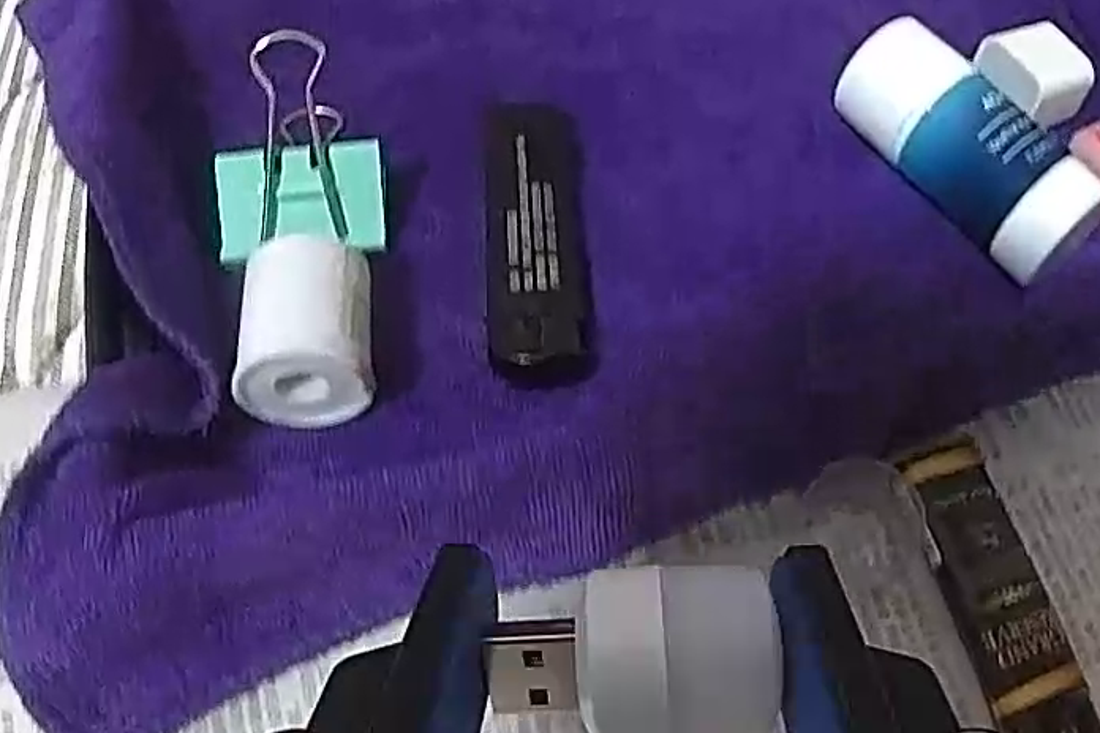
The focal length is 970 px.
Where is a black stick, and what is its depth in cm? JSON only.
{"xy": [539, 242], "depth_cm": 22.4}
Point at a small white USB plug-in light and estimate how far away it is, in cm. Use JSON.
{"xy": [678, 656], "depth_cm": 10.1}
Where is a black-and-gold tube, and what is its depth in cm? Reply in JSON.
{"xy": [1002, 605], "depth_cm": 19.0}
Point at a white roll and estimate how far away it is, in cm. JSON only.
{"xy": [307, 329], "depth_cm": 18.7}
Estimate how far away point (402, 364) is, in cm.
21.4
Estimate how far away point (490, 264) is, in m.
0.219
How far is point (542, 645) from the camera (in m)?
0.112
